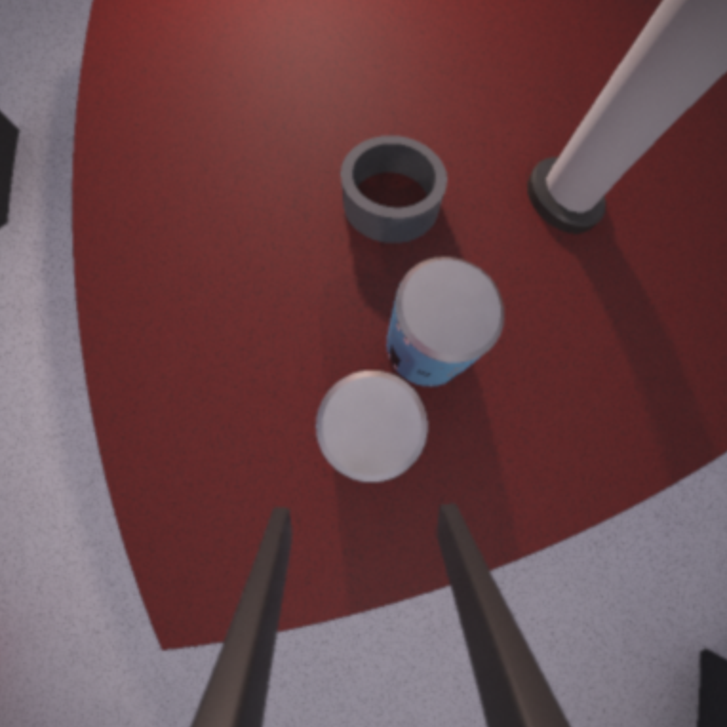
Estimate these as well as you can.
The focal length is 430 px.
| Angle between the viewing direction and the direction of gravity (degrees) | 11 |
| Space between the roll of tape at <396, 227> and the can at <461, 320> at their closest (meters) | 0.068 |
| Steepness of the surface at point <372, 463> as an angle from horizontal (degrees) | 0 |
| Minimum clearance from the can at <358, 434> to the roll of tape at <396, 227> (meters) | 0.148 |
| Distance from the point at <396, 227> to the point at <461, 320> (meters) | 0.141 |
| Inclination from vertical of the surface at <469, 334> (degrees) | 90 |
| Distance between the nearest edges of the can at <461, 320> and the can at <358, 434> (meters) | 0.024 |
